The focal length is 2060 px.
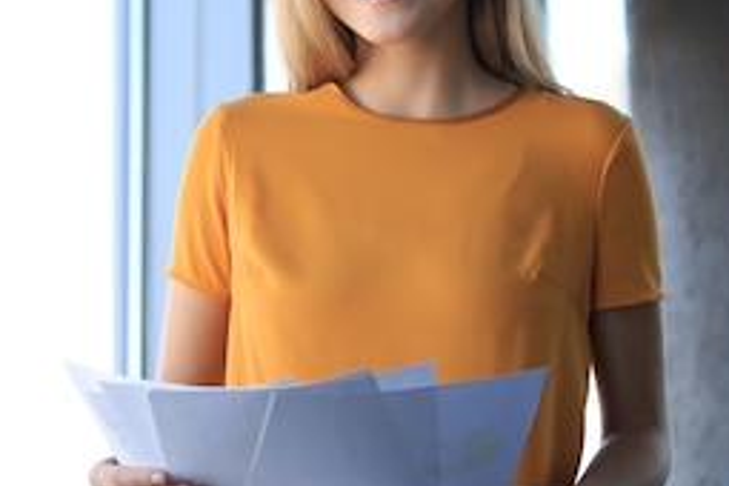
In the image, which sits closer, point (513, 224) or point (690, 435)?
point (513, 224)

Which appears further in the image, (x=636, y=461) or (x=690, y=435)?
(x=690, y=435)

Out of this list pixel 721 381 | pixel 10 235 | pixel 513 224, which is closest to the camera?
pixel 513 224

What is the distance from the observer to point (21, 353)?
10.0 feet

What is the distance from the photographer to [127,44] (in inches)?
138

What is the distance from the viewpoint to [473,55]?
2.15 m

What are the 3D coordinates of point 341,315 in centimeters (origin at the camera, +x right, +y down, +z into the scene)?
(-2, 7, 195)

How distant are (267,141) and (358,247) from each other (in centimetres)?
15

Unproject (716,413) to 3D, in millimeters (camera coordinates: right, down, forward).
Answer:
(667, 324, 3986)

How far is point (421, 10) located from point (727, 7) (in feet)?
6.96

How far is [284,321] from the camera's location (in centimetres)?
195

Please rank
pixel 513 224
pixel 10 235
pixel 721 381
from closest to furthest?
pixel 513 224
pixel 10 235
pixel 721 381

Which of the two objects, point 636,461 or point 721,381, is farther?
point 721,381

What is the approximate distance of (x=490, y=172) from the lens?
2.00 metres

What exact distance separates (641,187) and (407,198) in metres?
0.25

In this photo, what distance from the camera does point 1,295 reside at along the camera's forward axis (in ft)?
9.85

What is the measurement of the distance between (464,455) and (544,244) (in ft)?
1.22

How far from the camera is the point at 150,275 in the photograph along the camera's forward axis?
337 centimetres

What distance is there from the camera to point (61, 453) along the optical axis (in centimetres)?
315

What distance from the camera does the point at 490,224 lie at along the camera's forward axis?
6.47 feet

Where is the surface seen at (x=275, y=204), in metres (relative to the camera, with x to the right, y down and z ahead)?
(-0.09, -0.04, 2.01)

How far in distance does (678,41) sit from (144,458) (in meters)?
2.61

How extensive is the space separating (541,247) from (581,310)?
98 millimetres
